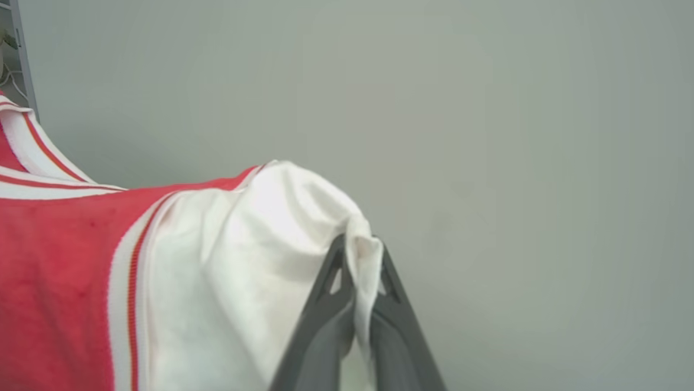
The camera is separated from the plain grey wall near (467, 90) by 39.0 cm.
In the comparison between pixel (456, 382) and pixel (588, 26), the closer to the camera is pixel (588, 26).
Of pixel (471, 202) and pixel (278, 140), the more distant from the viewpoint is pixel (278, 140).
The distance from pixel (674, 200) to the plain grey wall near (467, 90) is 22.5 cm.
